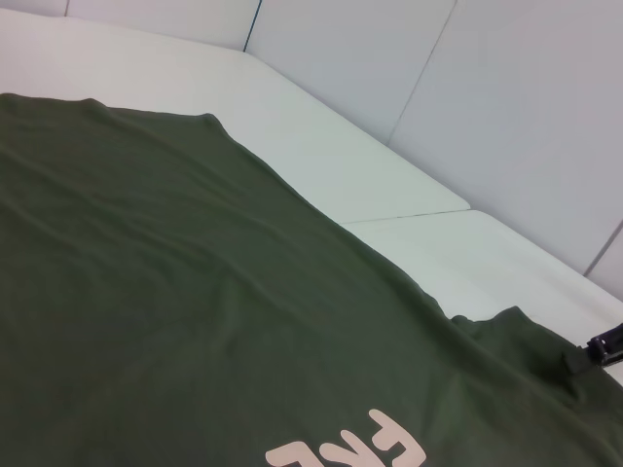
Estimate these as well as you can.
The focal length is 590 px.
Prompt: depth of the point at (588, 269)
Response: 83.2cm

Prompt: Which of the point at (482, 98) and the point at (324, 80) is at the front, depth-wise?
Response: The point at (482, 98)

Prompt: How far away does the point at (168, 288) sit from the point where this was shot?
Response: 42.9cm

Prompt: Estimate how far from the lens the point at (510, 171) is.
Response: 88.5cm

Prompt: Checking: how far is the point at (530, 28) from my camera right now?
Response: 84.1cm

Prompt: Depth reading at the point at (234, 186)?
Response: 62.3cm

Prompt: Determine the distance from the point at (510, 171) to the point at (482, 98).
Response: 11.9cm

